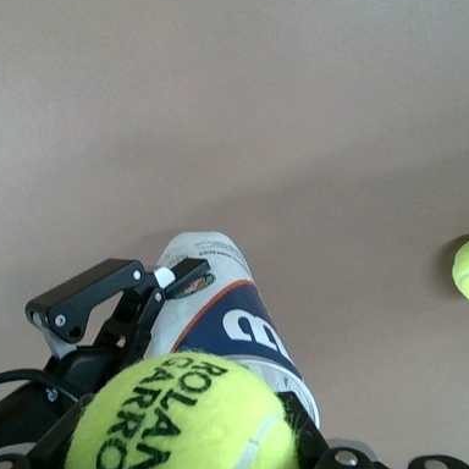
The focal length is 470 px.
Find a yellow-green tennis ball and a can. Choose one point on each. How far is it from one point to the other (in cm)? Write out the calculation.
Yellow-green tennis ball: pixel (183, 443), depth ≈ 9.3 cm
Can: pixel (219, 315), depth ≈ 24.6 cm
Offset across the image ≈ 0.7 cm
Depth offset = 24.6 − 9.3 = 15.3 cm
Straight-line distance = √(offset across the image² + depth offset²) = √(0.7² + 15.3²) = 15.3 cm
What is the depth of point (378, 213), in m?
0.462
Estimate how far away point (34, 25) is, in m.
0.426
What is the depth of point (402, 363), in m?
0.522
